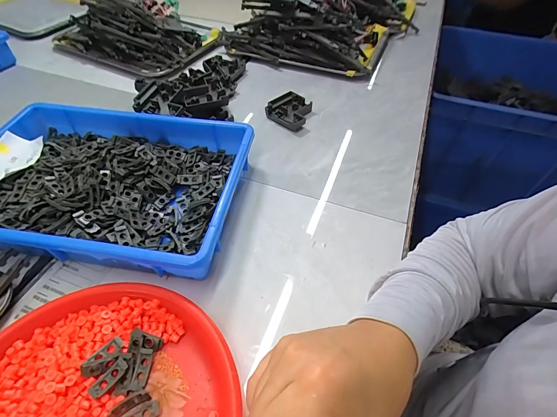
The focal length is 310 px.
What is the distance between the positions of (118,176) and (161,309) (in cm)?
20.5

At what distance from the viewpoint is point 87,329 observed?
12.20 inches

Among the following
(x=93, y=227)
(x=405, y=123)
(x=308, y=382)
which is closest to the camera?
(x=308, y=382)

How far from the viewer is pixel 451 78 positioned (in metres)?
1.116

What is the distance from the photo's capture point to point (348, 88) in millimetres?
647

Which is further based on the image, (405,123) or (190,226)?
(405,123)

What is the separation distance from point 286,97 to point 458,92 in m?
0.901

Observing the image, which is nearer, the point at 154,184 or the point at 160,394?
the point at 160,394

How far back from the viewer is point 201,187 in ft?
1.422

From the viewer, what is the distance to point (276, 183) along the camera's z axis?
0.468 m

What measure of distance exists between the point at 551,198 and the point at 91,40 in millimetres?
898

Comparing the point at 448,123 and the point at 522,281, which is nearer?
the point at 522,281

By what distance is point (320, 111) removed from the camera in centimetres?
59.2

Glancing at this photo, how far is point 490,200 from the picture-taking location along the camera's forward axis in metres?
0.949

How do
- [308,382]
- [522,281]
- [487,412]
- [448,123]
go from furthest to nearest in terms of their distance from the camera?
[448,123]
[522,281]
[487,412]
[308,382]

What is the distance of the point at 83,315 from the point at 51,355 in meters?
0.041

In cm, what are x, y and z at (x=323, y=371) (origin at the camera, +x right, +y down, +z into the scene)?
(2.2, 8.1, 15.3)

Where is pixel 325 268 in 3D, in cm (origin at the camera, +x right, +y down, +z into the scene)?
(5.7, 7.3, 37.5)

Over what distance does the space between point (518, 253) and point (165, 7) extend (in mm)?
834

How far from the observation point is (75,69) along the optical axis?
691mm

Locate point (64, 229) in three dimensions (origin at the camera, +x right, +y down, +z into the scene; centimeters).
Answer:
(-25.4, 2.5, 36.6)

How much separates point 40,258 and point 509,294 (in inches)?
20.03

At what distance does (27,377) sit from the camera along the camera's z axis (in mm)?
282
